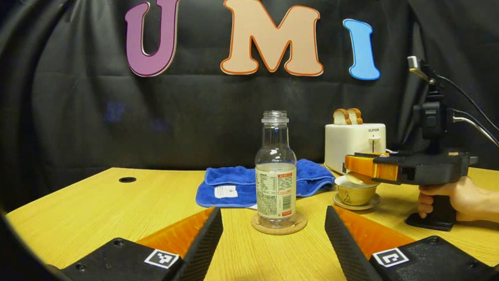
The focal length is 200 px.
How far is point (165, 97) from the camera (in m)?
0.54
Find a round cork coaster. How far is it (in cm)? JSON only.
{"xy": [300, 220], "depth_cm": 29.2}
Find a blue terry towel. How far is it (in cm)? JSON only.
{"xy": [227, 189], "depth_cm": 41.8}
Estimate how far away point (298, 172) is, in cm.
47.7
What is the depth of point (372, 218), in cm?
27.2
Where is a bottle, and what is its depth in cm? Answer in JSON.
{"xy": [275, 160], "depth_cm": 26.6}
